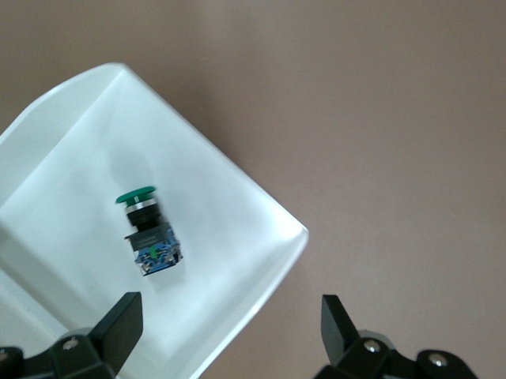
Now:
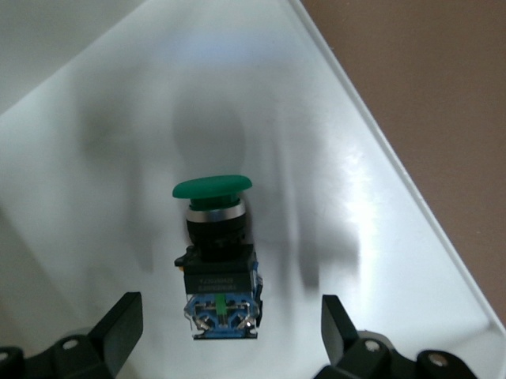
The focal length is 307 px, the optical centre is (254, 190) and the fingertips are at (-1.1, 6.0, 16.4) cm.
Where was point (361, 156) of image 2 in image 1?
[212, 164]
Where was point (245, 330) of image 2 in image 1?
[169, 263]
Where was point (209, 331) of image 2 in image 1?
[150, 269]
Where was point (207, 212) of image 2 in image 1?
[134, 205]
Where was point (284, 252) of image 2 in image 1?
[186, 222]
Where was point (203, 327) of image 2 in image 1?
[148, 268]
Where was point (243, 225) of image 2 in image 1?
[157, 209]
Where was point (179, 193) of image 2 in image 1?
[119, 200]
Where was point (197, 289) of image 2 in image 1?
[138, 247]
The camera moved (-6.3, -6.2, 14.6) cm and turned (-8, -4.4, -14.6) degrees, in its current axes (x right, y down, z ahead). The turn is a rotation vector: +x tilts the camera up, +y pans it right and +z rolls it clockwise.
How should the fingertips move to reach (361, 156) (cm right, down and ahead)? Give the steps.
Same point in image 1: (212, 164)
Lens distortion: small
Without the rotation = (212, 164) rotated by (8, 4.4, 14.6) degrees = (248, 114)
Disparity in x = 248 - 361 = -113 px
Pixels from centre = 248 - 254 = -6 px
Depth = (focal length * move right - pixels from centre * move ahead) / disparity = (307 * (-6.3) - (-6) * 14.6) / (-113) = (-1934.1 - (-87.6)) / (-113) = -1846.5 / (-113) = 16.3 cm
Right of the camera = (x - centre x) * depth / focal length = (361 - 254) * 16.3 / 307 = 5.7 cm
Down from the camera = (y - centre y) * depth / focal length = (156 - 190) * 16.3 / 307 = -1.8 cm
From the fingertips = (right, down, depth) - fingertips = (5.7, -1.8, 16.3) - (-1.1, 6.0, 16.4) = (6.8, -7.8, -0.1) cm
Would the fingertips close on that exact spot? no
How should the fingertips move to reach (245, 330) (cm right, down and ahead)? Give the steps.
Same point in image 1: (169, 263)
Lens distortion: small
Without the rotation = (169, 263) rotated by (8, 4.4, 14.6) degrees = (185, 199)
Disparity in y = 199 - 330 = -131 px
Pixels from centre = 199 - 190 = 9 px
Depth = (focal length * move down - pixels from centre * move ahead) / disparity = (307 * (-6.2) - 9 * 14.6) / (-131) = (-1903.4 - 131.4) / (-131) = -2034.8 / (-131) = 15.5 cm
Right of the camera = (x - centre x) * depth / focal length = (245 - 254) * 15.5 / 307 = -0.5 cm
Down from the camera = (y - centre y) * depth / focal length = (330 - 190) * 15.5 / 307 = 7.1 cm
From the fingertips = (right, down, depth) - fingertips = (-0.5, 7.1, 15.5) - (-1.1, 6.0, 16.4) = (0.6, 1.1, -0.9) cm
Would the fingertips close on that exact spot? maybe
